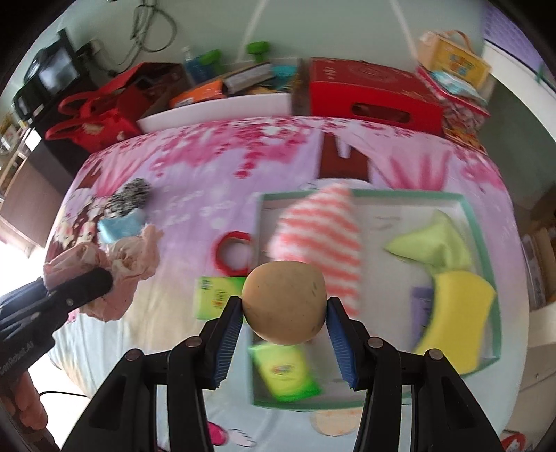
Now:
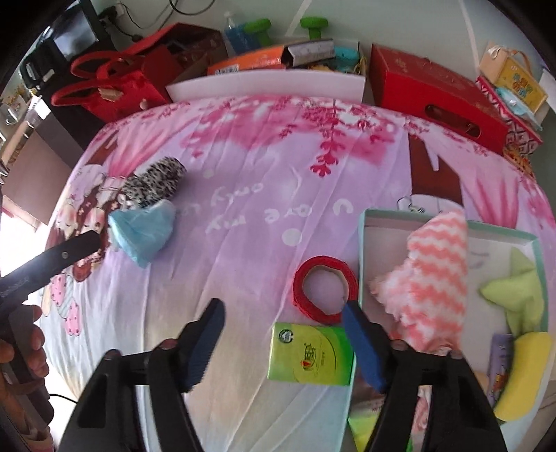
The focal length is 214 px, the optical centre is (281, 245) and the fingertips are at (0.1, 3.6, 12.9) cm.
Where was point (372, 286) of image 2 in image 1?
[265, 247]
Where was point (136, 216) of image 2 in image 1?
[117, 221]
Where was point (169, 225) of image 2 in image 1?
[139, 225]
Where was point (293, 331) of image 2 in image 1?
[210, 282]
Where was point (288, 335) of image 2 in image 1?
[206, 285]
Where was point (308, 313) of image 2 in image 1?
[222, 270]
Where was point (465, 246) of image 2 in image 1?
[346, 207]
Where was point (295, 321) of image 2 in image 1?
[213, 276]
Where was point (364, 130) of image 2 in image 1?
[283, 138]
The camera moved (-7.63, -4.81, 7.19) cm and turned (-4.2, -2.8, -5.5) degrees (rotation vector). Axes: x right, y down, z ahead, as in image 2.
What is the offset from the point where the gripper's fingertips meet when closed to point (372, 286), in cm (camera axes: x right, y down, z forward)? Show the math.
In image 1: (265, 247)
Lens distortion: small
With the camera's turn undone = (265, 247) rotated by (4.2, 2.8, 5.5) degrees = (276, 230)
Disparity in x = 276 - 372 = -96 px
Pixels from centre = 276 - 281 = -5 px
Depth = (focal length * move right - pixels from centre * move ahead) / disparity = (214 * (-7.63) - (-5) * 7.19) / (-96) = (-1632.82 - (-35.95)) / (-96) = -1596.87 / (-96) = 16.6 cm
Right of the camera ~ 7.7 cm
Down from the camera ~ 3.4 cm
From the fingertips = (right, down, depth) - fingertips = (7.7, 3.4, 16.6) - (0.1, 3.6, 12.9) = (7.6, -0.2, 3.7) cm
Between the fingers? no
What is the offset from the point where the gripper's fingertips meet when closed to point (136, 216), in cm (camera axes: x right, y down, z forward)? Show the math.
In image 1: (117, 221)
Lens distortion: too large to triangulate
Depth ~ 19.4 cm
Right of the camera ~ -15.9 cm
Down from the camera ~ -3.1 cm
From the fingertips = (right, down, depth) - fingertips = (-15.9, -3.1, 19.4) - (0.1, 3.6, 12.9) = (-16.0, -6.7, 6.5) cm
Between the fingers? no
